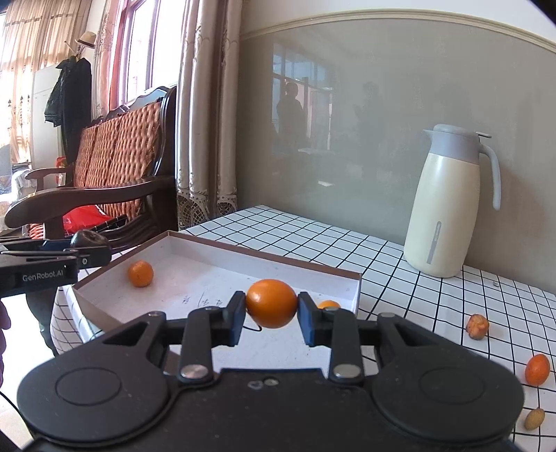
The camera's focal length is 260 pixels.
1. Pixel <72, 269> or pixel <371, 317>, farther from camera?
The farther one is pixel <371, 317>.
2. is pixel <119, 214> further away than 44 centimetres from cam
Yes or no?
yes
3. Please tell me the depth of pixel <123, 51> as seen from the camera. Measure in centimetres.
I'd say 137.3 centimetres.
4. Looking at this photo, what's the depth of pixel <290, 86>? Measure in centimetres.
Depth: 62.3 centimetres.
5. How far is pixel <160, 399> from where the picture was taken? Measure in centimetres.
It's about 4.4 centimetres away.
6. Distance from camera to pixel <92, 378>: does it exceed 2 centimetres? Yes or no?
yes
